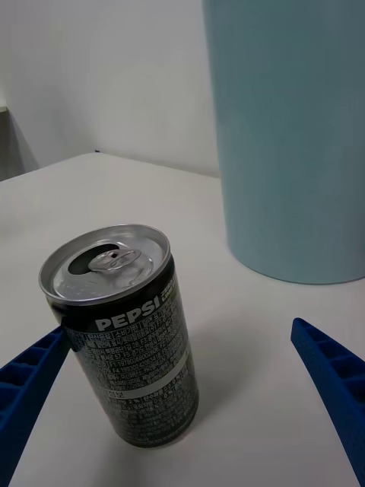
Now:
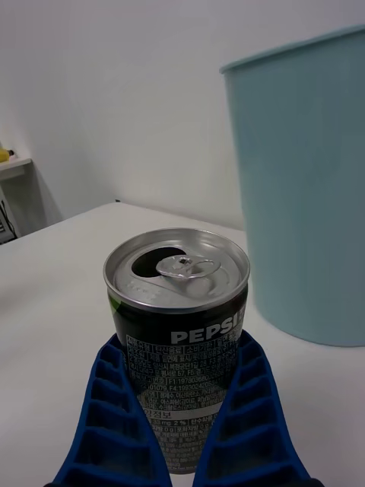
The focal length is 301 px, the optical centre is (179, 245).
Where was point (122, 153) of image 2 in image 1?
[100, 96]
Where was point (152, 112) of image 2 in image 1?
[132, 46]
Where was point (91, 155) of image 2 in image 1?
[69, 100]
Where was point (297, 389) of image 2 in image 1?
[264, 325]
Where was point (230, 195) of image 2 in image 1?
[213, 140]
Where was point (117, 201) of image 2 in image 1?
[96, 151]
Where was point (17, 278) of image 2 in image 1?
out of view
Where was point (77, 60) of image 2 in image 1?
out of view
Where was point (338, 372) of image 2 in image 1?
[307, 309]
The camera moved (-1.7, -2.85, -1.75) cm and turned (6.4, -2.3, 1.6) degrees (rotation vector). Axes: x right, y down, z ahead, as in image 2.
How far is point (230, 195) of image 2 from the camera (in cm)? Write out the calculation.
In image 1: (213, 140)
Lens distortion: small
Without the rotation = (213, 140) rotated by (-6.4, 2.3, -1.6) degrees = (222, 175)
Shift in y = 175 - 195 = -20 px
Pixels from centre = 175 - 245 = -70 px
Depth = (focal length × move down - pixels from centre × move ahead) / shift = (301 × (-2.85) - (-70) × (-1.75)) / (-20) = (-857.85 - 122.5) / (-20) = -980.35 / (-20) = 49.0 cm
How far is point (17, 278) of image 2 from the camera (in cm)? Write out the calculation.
In image 1: out of view, so can't triangulate
Depth ≈ 48.3 cm
